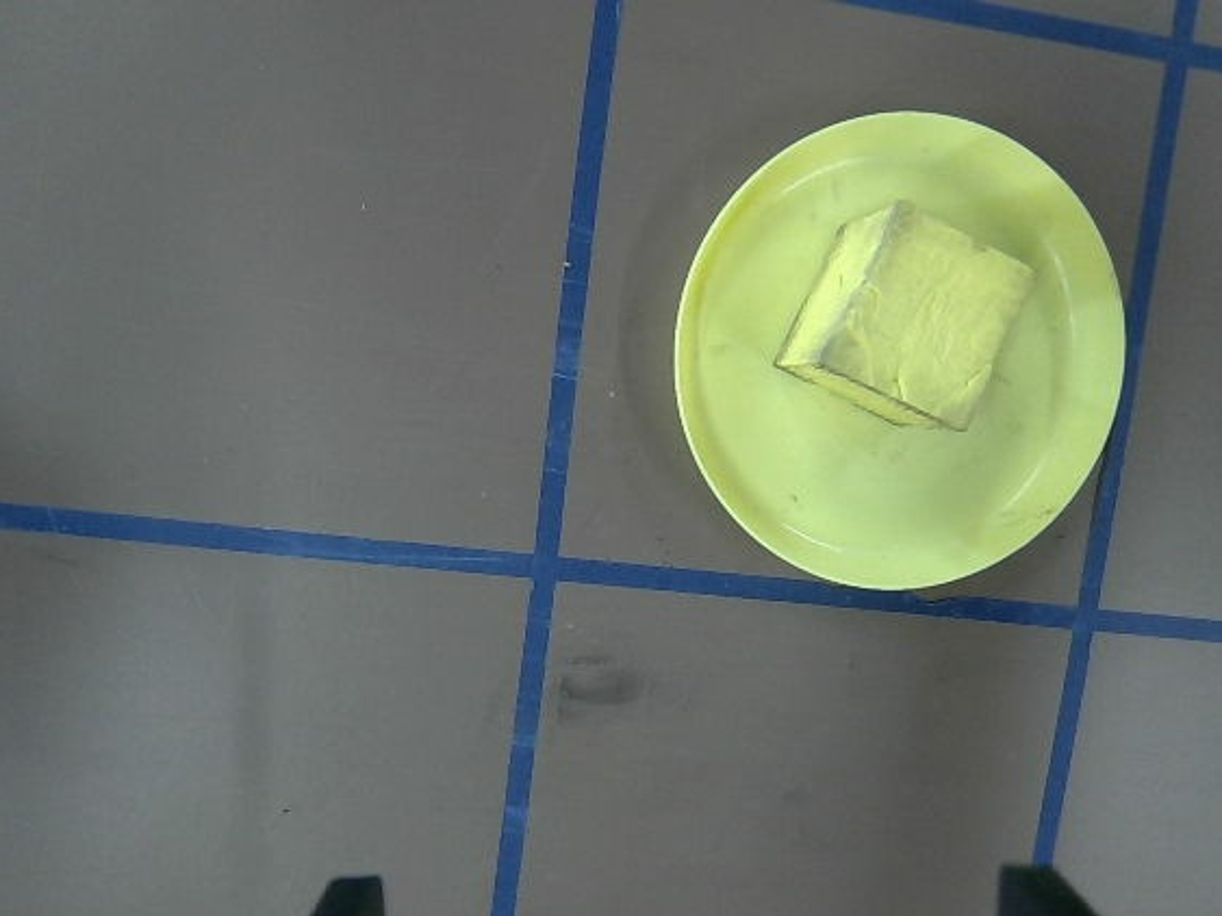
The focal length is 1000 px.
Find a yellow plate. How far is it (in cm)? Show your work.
Position in the image: (780, 456)
Endpoints: (899, 113), (899, 589)
Size in pixels = 589 - 113 = 476 px
Real size: about 18.5 cm
Depth = focal length * real size / size in pixels = 1000 * 18.5 / 476 = 38.9 cm
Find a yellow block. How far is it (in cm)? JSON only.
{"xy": [908, 313], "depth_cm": 34.6}
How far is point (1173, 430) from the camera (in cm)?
43.0
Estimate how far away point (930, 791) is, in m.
0.44
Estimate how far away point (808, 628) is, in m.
0.42
